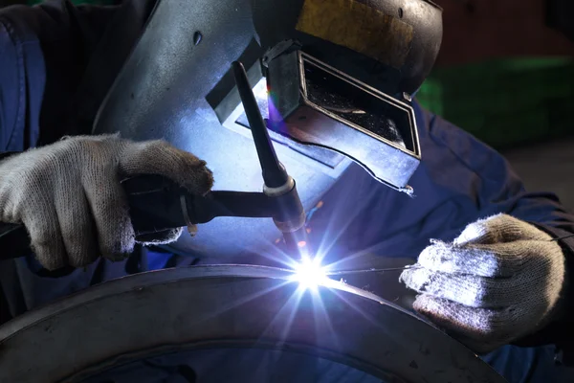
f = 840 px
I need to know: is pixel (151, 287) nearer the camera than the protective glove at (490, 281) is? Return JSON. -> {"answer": true}
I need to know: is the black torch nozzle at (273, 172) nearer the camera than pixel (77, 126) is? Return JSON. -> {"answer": true}
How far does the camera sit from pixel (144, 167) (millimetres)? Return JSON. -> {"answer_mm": 621}
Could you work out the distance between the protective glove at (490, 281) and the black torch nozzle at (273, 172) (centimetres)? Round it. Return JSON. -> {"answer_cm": 24}
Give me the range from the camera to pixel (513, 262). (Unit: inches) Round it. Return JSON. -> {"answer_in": 29}
